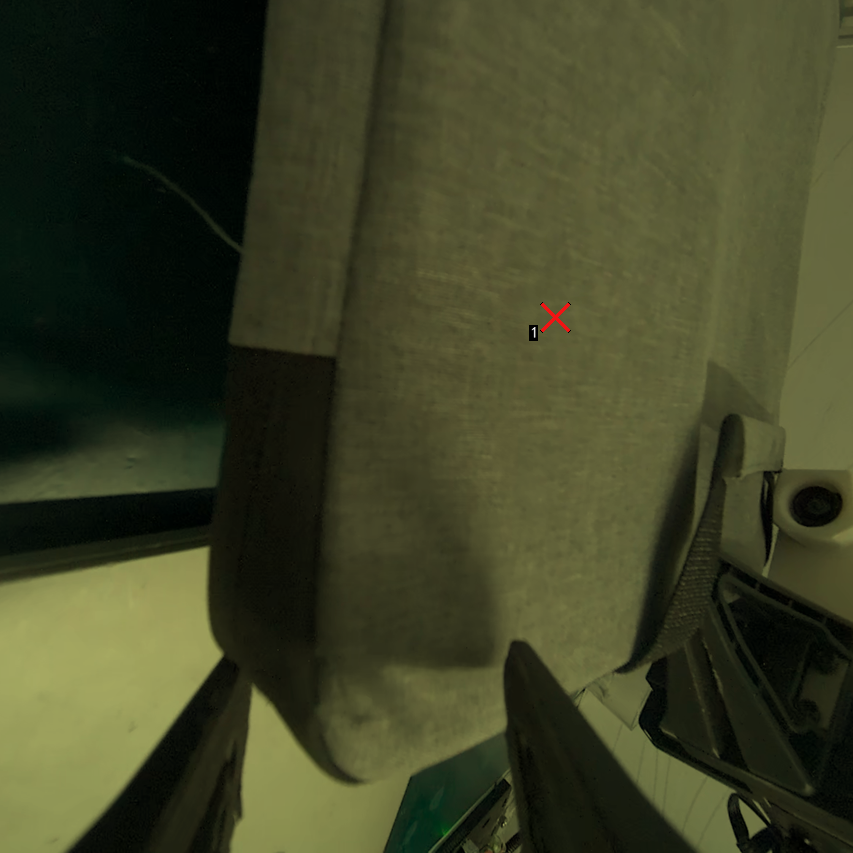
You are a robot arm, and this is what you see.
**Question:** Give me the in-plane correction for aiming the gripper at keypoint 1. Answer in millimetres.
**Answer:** Right: 33 millimeters; up: 60 millimeters.

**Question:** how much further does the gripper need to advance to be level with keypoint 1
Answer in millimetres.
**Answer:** 25 millimeters.

